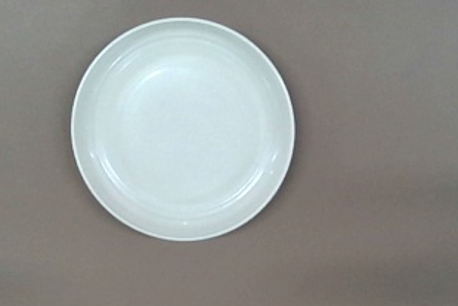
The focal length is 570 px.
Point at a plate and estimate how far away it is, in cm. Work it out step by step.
Location: (183, 116)
Endpoints: (71, 129), (293, 129)
Size in the image = 293 − 71 = 222 px
True size ≈ 19.7 cm
Distance from the camera = focal length × true size / size in the image = 570 × 19.7 / 222 = 50.6 cm
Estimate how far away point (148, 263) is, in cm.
56.6
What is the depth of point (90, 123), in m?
0.52
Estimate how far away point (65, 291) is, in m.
0.57
